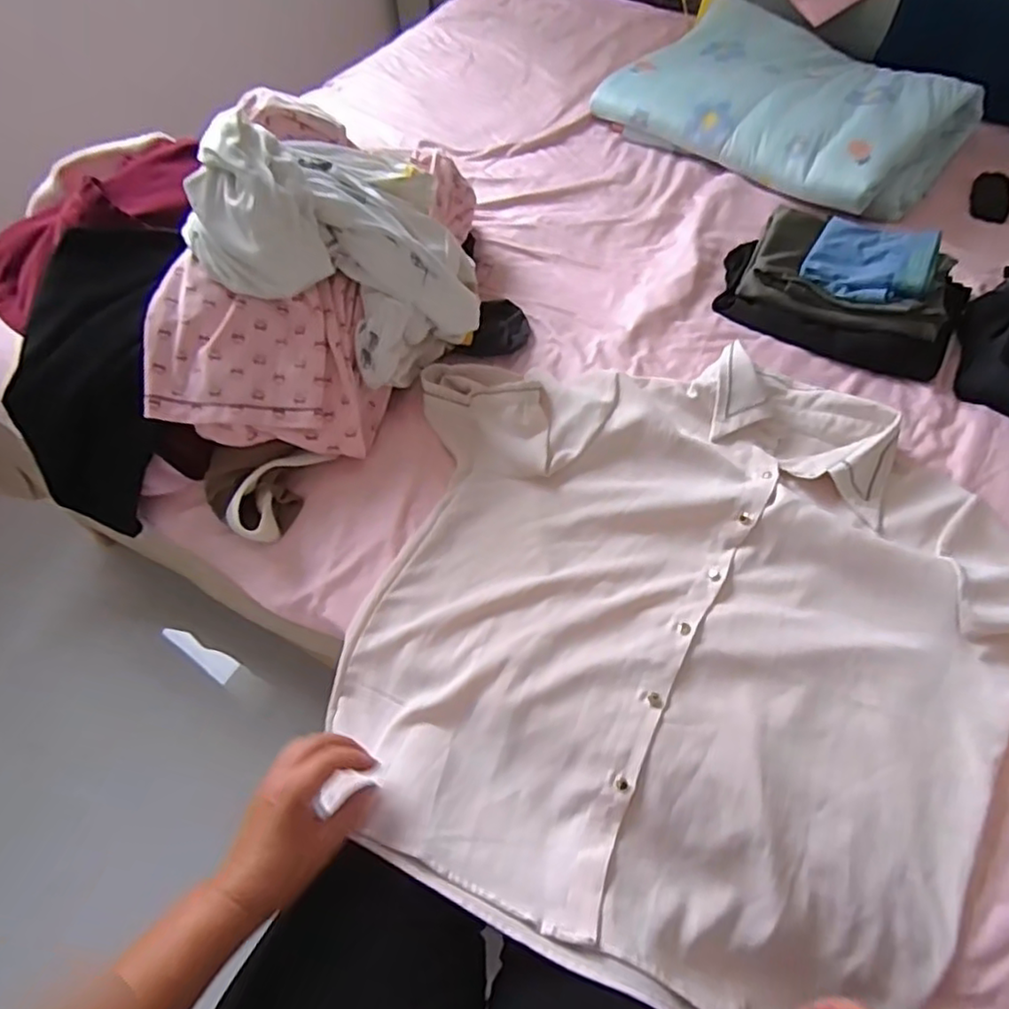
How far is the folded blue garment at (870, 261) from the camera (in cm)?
80.4
